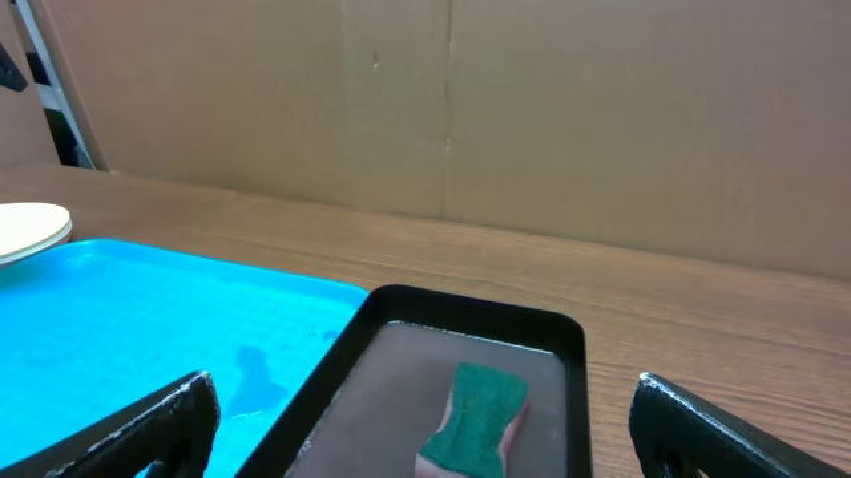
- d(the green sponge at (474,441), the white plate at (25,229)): 626 millimetres.
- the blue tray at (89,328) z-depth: 398 millimetres.
